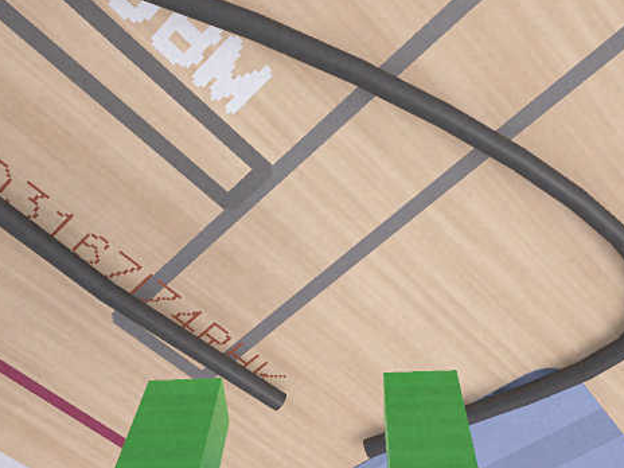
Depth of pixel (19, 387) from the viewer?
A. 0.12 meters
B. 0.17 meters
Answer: B
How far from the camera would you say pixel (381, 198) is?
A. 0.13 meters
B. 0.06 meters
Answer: A
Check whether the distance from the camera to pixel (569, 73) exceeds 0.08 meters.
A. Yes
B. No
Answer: A
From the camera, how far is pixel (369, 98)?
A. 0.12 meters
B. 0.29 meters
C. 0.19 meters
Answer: A
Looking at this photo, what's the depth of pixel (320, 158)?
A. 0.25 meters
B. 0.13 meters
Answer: B
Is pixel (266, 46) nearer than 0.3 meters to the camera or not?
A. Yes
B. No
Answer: A
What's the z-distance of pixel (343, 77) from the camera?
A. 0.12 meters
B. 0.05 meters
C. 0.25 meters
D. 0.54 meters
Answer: A
